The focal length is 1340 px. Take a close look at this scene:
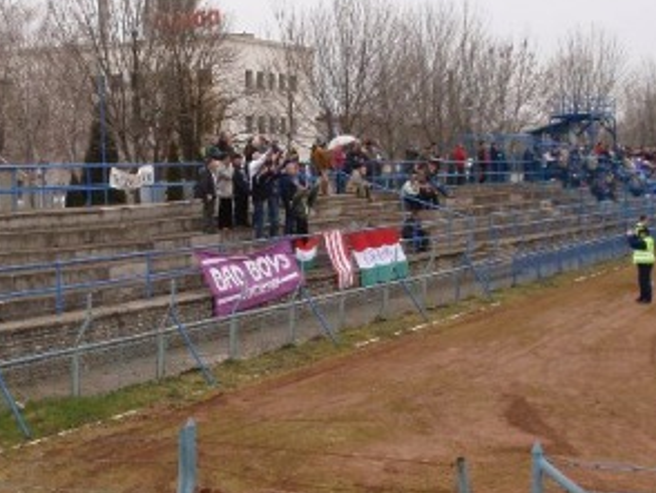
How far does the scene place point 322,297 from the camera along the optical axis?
26.9m

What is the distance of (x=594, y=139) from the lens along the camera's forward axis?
60.1m

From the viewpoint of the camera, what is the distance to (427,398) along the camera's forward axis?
66.2 feet

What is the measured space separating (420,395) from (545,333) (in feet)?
24.3

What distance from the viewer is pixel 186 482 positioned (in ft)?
29.3

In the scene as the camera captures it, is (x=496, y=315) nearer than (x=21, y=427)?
No

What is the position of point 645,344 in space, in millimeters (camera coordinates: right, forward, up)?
(5982, 25543, -1852)

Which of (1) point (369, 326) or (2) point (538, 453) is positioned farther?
(1) point (369, 326)

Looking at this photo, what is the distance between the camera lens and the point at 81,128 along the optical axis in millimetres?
47196

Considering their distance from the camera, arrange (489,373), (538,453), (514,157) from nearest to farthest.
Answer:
(538,453), (489,373), (514,157)

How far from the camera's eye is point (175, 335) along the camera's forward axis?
22.8 m

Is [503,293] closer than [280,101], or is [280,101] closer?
[503,293]

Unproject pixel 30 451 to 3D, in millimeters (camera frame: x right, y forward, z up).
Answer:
(-3723, 16503, -2568)

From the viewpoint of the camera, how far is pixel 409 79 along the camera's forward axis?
184ft

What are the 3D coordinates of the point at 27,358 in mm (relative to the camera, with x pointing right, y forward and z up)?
(-4256, 18732, -1583)

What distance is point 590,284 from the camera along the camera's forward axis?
3677 cm

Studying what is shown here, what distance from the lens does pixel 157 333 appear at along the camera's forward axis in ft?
69.8

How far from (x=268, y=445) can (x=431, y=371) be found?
6325 mm

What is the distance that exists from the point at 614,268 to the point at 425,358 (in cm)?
1840

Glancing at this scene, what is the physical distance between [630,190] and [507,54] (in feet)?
29.2

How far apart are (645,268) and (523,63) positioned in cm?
3297

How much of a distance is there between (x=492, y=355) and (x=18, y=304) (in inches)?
335

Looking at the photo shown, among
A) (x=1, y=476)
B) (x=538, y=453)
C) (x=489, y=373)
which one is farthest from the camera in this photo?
(x=489, y=373)
